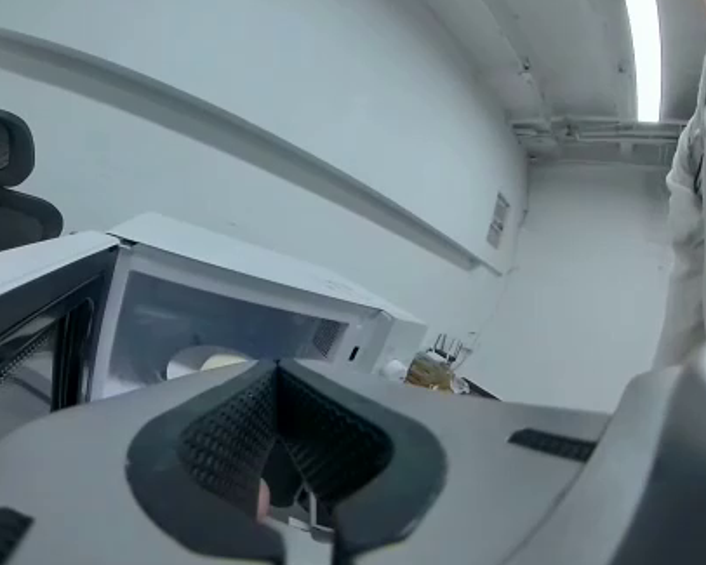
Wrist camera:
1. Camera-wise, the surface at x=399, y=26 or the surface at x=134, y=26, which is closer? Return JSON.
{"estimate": "surface at x=134, y=26"}
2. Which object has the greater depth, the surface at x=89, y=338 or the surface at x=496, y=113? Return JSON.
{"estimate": "surface at x=496, y=113"}
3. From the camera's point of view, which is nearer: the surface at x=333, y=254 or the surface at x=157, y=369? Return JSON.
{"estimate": "surface at x=157, y=369"}
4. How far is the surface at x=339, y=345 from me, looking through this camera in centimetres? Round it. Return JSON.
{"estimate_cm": 37}
